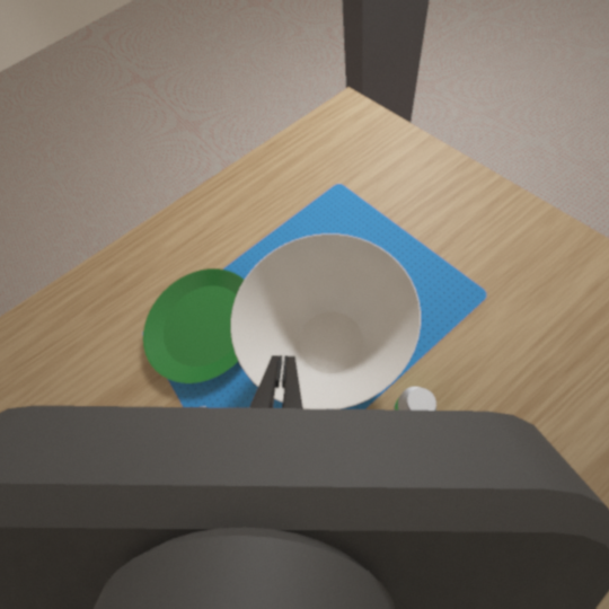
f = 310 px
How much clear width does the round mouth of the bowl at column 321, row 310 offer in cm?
Approx. 23.1 centimetres
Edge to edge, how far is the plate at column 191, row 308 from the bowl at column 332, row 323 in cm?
Approx. 5.3 centimetres
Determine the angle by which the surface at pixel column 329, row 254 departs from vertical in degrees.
Approx. 27 deg
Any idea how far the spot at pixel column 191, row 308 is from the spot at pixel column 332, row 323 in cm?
Approx. 25.9 centimetres
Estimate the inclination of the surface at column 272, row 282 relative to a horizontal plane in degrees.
Approx. 63 deg
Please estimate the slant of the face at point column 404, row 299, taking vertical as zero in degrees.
Approx. 26 deg
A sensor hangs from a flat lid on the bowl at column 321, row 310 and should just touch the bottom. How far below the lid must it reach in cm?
Approx. 12.2 centimetres
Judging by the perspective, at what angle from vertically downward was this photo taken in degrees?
Approx. 27 deg
